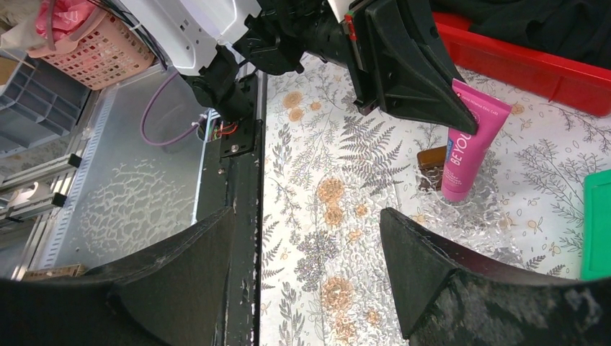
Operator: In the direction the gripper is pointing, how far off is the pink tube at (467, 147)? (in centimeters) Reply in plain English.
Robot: The forward distance from the fingertips along the tool axis to the pink tube at (467, 147) is 10.2 cm.
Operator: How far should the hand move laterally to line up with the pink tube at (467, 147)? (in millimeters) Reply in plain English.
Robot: The sideways correction needed to align the end effector with the pink tube at (467, 147) is 133 mm to the right.
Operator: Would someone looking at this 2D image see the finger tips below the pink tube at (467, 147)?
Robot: Yes.
